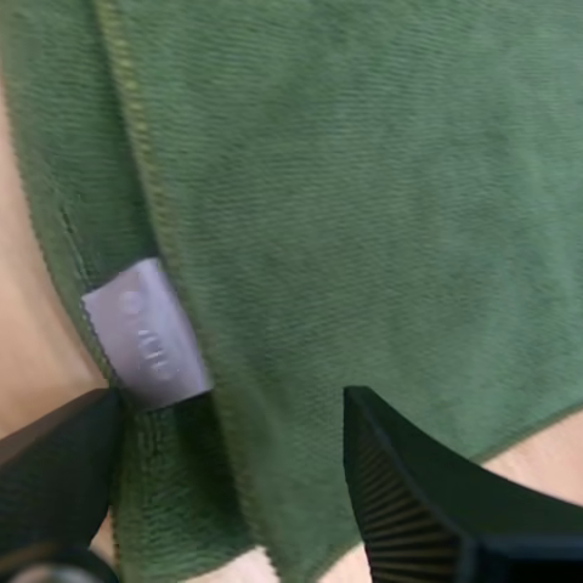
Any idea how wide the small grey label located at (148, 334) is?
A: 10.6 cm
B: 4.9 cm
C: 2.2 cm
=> C: 2.2 cm
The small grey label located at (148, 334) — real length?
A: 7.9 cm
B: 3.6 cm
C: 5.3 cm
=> B: 3.6 cm
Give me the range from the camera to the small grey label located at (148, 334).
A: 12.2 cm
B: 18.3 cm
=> A: 12.2 cm
